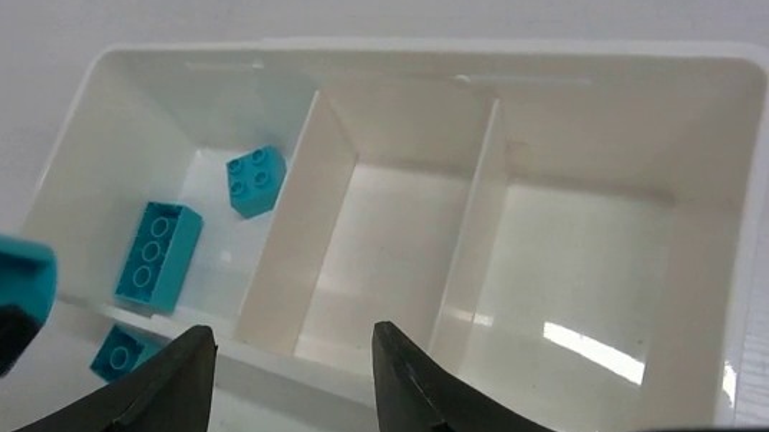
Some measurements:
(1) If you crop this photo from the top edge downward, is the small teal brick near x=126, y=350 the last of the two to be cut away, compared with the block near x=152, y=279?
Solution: yes
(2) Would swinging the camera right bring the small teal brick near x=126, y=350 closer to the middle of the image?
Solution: no
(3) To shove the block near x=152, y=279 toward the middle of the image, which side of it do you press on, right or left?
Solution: left
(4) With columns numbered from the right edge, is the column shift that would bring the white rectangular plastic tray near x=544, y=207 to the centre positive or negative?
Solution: positive
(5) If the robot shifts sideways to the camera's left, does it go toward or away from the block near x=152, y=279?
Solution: toward
